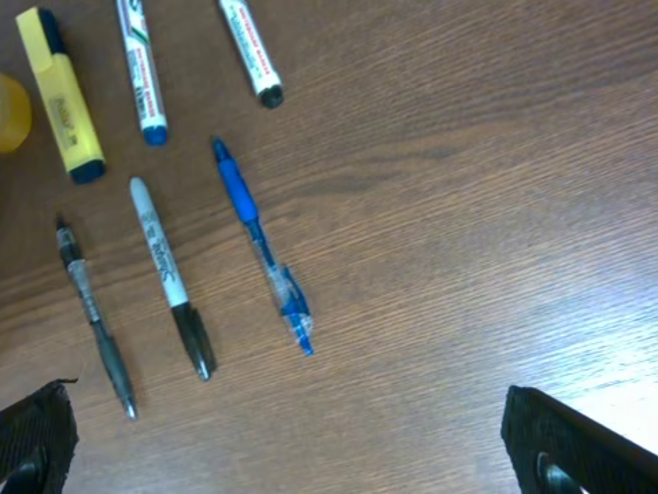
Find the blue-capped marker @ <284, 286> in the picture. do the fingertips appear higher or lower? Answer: Lower.
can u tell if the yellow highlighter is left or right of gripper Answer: left
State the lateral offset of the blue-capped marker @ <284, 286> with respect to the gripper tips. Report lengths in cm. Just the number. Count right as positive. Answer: -0.7
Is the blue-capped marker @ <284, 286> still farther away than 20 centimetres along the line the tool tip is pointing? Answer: No.
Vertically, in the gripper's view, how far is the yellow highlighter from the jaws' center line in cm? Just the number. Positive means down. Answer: -3.1
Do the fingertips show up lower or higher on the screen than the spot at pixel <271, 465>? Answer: Higher.
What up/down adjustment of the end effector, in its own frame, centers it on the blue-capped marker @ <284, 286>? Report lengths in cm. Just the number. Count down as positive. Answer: 6.3
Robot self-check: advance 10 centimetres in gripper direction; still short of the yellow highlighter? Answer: Yes.
